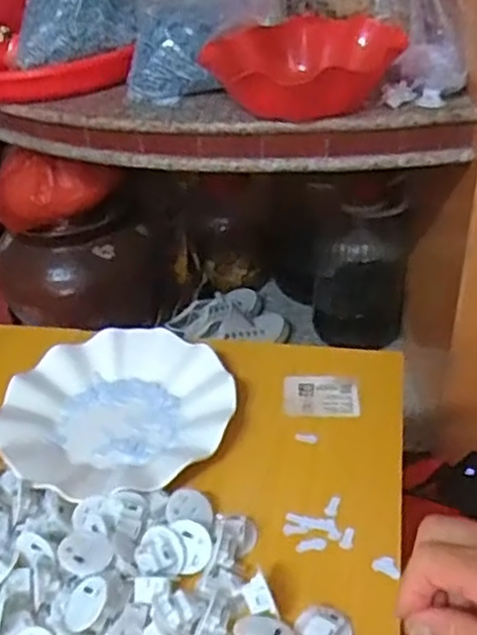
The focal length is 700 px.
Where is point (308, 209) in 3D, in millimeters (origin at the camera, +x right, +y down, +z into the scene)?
(132, -207, 1376)

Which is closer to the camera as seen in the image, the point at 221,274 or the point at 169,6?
the point at 169,6

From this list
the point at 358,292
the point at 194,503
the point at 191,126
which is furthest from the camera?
the point at 358,292

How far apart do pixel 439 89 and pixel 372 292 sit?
48.6 cm

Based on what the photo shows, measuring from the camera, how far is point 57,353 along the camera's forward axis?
60.3 cm

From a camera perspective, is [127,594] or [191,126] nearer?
[127,594]

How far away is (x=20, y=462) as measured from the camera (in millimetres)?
507

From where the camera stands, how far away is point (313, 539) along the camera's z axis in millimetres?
459

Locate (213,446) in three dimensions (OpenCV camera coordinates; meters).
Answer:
(-0.018, 0.093, 0.502)

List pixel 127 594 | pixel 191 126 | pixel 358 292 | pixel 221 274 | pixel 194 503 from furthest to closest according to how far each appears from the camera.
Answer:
1. pixel 221 274
2. pixel 358 292
3. pixel 191 126
4. pixel 194 503
5. pixel 127 594

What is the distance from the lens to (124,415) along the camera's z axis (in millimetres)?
562

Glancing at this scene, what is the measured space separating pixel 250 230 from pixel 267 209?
0.070m

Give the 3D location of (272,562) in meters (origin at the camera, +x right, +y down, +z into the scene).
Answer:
(0.022, 0.157, 0.444)

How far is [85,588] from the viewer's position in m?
0.406

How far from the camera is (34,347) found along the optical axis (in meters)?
0.667

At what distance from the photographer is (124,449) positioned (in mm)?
531

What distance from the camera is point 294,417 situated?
0.554 metres

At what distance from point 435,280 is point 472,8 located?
1.921 feet

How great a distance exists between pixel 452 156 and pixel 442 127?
3.9 cm

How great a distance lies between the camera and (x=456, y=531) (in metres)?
0.369

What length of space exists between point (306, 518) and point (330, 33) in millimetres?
673

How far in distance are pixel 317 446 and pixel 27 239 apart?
2.664 ft

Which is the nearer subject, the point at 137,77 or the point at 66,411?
the point at 66,411
